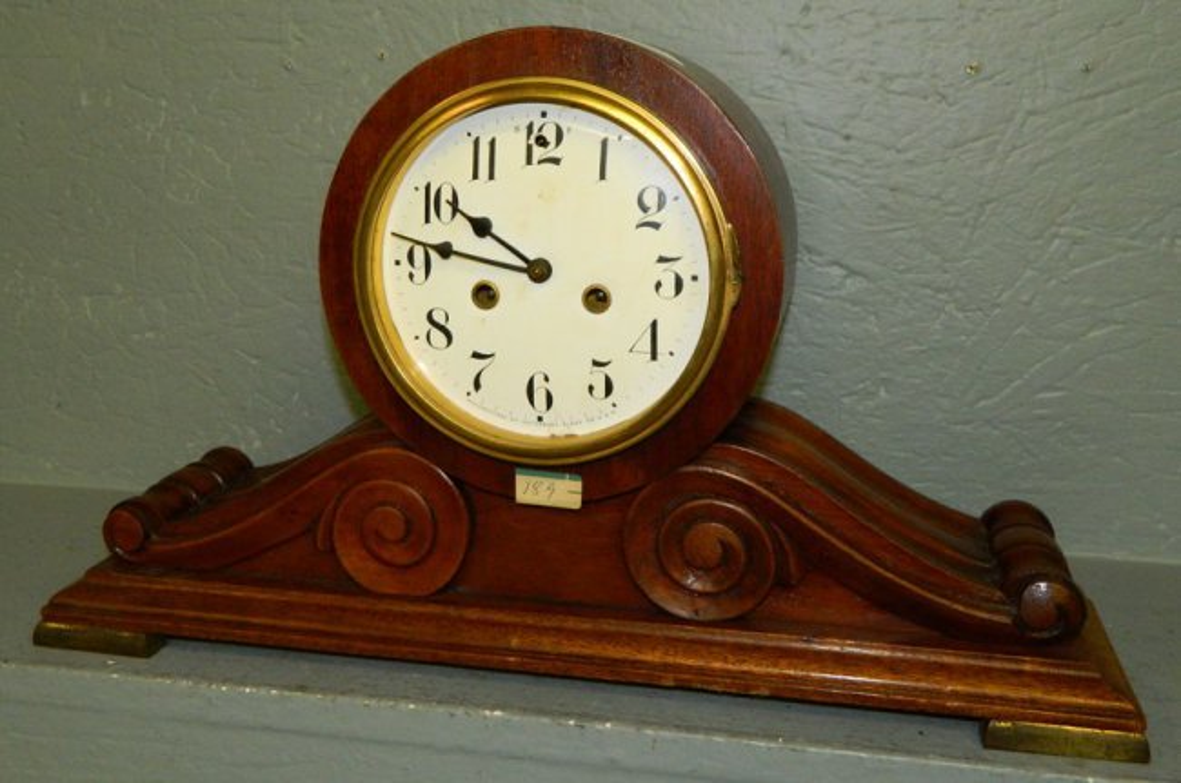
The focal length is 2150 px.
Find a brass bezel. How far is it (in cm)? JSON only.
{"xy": [404, 360], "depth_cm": 92.0}
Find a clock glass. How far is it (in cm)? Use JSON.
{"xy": [542, 271], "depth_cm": 89.4}
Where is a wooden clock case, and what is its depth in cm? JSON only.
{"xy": [653, 518], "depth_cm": 91.1}
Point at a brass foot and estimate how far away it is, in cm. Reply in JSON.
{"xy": [1067, 742], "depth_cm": 87.6}
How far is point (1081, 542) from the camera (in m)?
1.071
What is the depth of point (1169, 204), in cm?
101.5
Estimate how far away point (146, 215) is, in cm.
111.9
